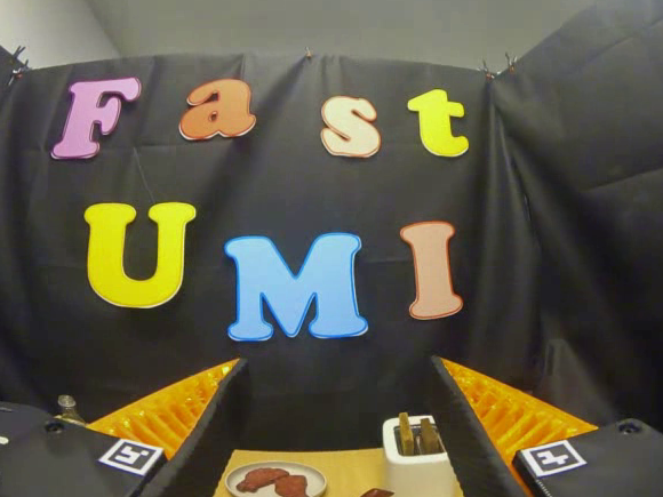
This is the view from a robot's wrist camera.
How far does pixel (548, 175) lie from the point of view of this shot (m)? 0.982 m.
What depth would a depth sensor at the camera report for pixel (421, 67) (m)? 1.207 m.
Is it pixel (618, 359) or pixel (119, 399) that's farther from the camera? Pixel (119, 399).
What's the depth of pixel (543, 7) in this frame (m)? 1.562 m.
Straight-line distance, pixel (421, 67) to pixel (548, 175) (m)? 0.666 m.
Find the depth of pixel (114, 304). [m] 0.878 m.
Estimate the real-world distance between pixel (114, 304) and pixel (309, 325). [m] 0.543 m.
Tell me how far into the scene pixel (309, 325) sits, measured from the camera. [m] 0.952 m.
